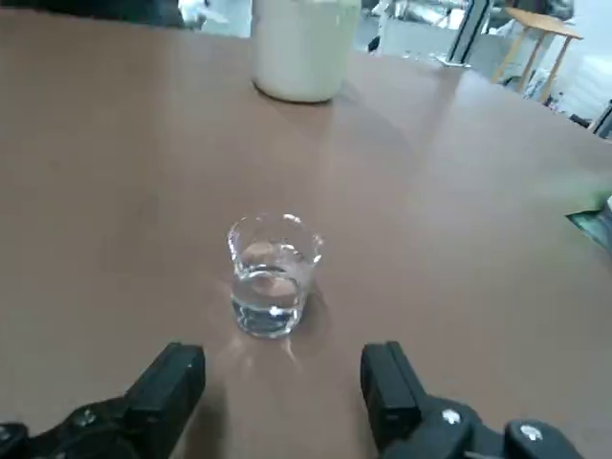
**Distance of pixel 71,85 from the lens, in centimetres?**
around 43.1 cm

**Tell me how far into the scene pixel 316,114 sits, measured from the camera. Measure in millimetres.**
around 488 mm

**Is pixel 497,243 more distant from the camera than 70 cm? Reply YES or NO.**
NO

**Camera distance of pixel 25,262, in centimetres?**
around 22.7 cm

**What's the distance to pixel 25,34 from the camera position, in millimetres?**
around 530 mm

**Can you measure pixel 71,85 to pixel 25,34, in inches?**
around 7.8 in

